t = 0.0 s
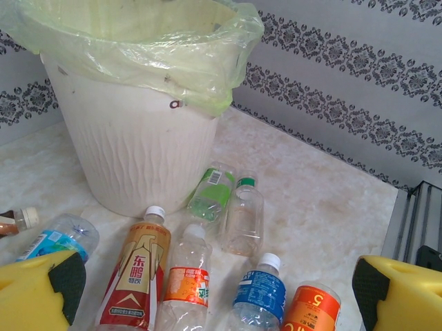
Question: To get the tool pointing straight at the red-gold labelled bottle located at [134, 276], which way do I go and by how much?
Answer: left 0.100 metres and down 0.189 metres

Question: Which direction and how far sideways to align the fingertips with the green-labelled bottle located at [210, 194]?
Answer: left 0.012 metres

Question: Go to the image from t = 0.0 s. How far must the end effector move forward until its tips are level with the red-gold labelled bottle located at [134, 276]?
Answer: about 0.164 metres

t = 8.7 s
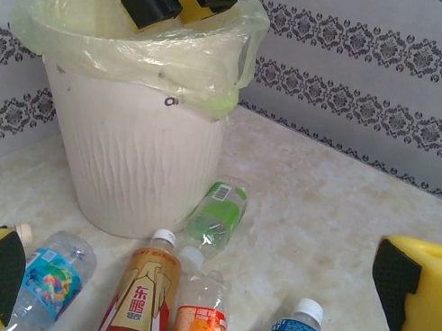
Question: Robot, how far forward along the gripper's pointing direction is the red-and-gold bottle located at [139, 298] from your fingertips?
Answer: about 0.174 metres

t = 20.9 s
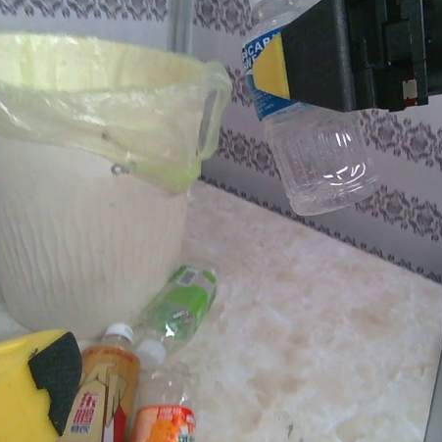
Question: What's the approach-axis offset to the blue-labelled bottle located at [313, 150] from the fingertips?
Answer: about 0.165 metres

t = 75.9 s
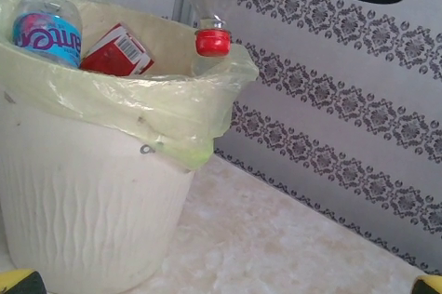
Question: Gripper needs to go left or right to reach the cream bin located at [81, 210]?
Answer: left

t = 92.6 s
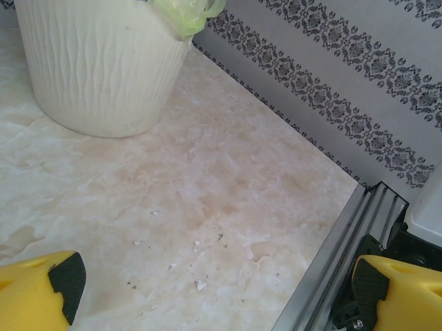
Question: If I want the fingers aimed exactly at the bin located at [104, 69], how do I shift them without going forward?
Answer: left 0.143 metres and up 0.035 metres

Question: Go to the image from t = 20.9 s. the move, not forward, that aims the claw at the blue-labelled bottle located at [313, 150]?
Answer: right 0.027 metres and up 0.000 metres

